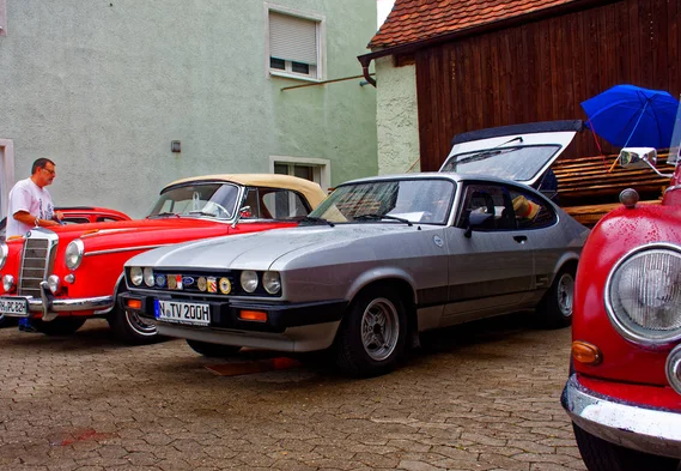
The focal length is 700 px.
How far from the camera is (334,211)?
563 centimetres

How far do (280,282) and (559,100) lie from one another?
841 centimetres

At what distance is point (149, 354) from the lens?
5822 mm

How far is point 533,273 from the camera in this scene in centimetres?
584

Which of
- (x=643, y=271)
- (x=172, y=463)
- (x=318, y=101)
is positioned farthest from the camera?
(x=318, y=101)

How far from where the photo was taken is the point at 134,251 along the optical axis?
6126 millimetres

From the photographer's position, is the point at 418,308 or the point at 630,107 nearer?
the point at 418,308

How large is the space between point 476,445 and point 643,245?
1.38m

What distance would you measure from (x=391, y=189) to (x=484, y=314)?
1.21 meters

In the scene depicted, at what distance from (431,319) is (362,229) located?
80 centimetres

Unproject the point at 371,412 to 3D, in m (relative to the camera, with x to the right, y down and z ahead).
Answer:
(0.17, 0.96, 3.81)

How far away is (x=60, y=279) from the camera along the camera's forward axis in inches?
231

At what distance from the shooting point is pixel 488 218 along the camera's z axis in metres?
5.38

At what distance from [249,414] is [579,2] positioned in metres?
9.28

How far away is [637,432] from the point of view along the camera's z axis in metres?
2.17

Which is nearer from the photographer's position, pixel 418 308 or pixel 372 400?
pixel 372 400

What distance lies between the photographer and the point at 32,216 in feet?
23.4

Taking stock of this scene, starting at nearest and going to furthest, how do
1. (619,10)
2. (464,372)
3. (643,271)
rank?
(643,271) < (464,372) < (619,10)

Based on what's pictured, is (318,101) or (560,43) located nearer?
(560,43)

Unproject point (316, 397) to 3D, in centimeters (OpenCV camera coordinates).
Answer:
(-14, 96, 418)

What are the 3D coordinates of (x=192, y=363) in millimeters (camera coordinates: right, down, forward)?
(-1127, 972, 5322)

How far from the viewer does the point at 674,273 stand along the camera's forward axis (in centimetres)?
223

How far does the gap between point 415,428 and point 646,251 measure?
1658mm
